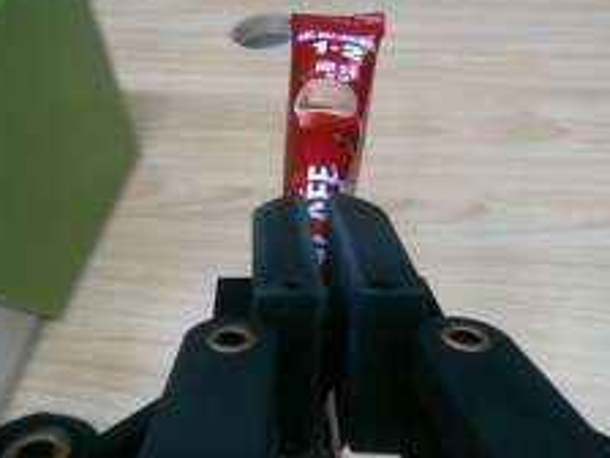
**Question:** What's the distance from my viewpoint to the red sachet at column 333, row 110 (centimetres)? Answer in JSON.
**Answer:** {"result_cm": 14.0}

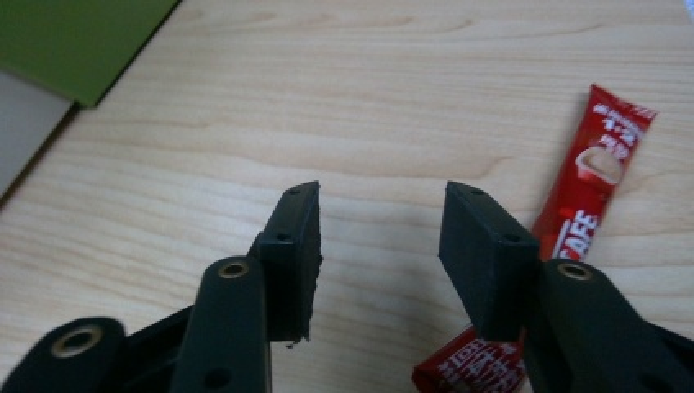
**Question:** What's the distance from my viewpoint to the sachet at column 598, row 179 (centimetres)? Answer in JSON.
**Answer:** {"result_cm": 12.4}

